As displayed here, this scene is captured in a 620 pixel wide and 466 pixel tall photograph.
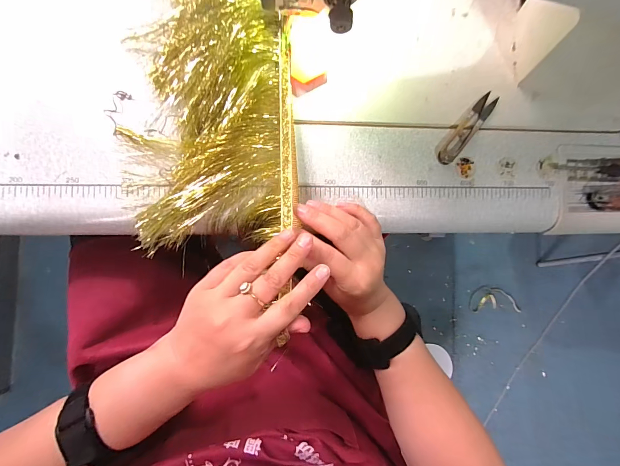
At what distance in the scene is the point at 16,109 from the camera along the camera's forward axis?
31.0 cm

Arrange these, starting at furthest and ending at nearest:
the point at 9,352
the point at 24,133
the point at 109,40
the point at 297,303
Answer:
the point at 9,352 → the point at 109,40 → the point at 24,133 → the point at 297,303

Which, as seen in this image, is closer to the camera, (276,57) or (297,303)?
(297,303)

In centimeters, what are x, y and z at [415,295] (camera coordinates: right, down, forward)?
(34.7, 20.5, 106.1)

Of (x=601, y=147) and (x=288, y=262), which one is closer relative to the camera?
(x=288, y=262)

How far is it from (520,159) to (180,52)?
37.9 cm

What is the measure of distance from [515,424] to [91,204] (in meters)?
1.439

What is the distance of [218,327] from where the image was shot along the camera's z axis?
0.237 metres

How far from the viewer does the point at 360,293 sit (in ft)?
0.975

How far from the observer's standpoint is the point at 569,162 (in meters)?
0.374

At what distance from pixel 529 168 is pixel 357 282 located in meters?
0.247

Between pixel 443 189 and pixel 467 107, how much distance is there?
97mm

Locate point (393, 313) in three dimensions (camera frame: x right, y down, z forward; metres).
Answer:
(0.090, 0.086, 0.345)

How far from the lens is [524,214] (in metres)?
0.364

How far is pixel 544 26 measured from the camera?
12.09 inches

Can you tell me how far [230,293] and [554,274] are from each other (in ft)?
3.862

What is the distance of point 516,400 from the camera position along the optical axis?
1142mm

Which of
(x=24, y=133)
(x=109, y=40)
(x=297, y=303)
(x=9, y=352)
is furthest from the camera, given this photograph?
(x=9, y=352)

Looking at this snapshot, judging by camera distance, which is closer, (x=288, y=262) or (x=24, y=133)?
(x=288, y=262)

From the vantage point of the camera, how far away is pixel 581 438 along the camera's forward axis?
1146 millimetres

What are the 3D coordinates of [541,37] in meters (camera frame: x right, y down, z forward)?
(0.225, -0.190, 0.313)

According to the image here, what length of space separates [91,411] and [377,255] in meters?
0.267

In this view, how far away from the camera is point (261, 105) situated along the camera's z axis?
0.330 m
